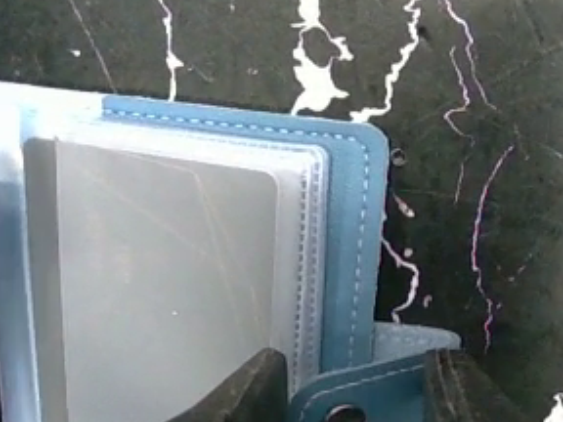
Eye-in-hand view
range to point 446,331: 6.0 in.
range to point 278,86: 6.0 in.
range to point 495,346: 6.0 in.
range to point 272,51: 6.0 in.
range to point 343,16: 5.7 in.
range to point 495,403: 4.2 in.
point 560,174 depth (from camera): 5.5 in.
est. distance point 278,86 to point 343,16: 0.7 in.
